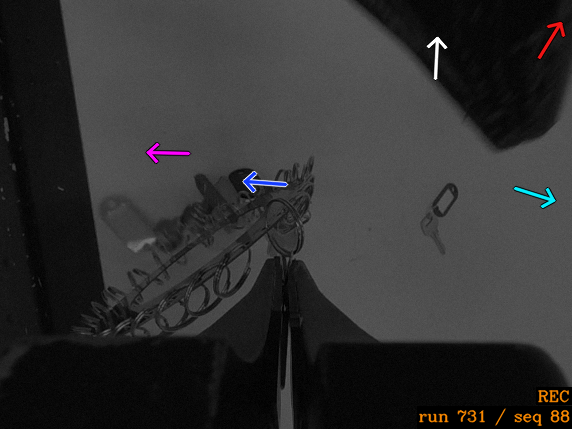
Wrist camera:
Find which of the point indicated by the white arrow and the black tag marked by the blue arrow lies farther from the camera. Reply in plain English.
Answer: The black tag marked by the blue arrow is the farther one.
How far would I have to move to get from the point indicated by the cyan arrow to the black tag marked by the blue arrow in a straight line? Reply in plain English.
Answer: 48.1cm
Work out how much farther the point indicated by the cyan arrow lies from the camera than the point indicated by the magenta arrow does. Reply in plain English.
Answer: 26.5cm.
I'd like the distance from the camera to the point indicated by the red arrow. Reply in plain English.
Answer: Estimated at 6.0cm.
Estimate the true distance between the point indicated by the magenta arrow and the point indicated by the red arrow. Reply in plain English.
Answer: I'd say 27.9cm.
